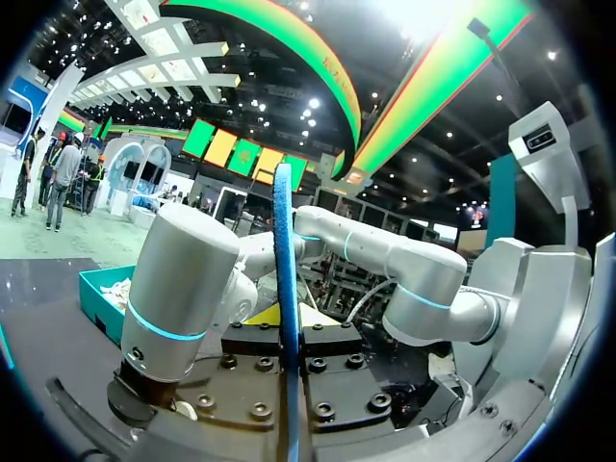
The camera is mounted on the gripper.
<question>Work out whether the spot at 414,381 or the spot at 295,89 is the more distant one.</question>
<answer>The spot at 295,89</answer>
<question>Work out whether the spot at 310,273 or the spot at 392,100 is the more distant one.</question>
<answer>The spot at 392,100</answer>
<question>Work out whether the spot at 346,286 or the spot at 192,89 is the more distant one.</question>
<answer>The spot at 192,89</answer>
<question>Please tell me the depth of the spot at 381,359 as seen from the camera. Give it in feet.</question>
<answer>7.0 ft</answer>
<question>distance from the spot at 295,89 to the spot at 392,100? Give it in feet.</question>
<answer>8.3 ft</answer>
<question>So how far is the spot at 381,359 from the spot at 414,381? Give it in feet.</question>
<answer>1.9 ft</answer>
<question>Work out how far the spot at 192,89 is from the spot at 310,273. Give it in feet.</question>
<answer>22.7 ft</answer>
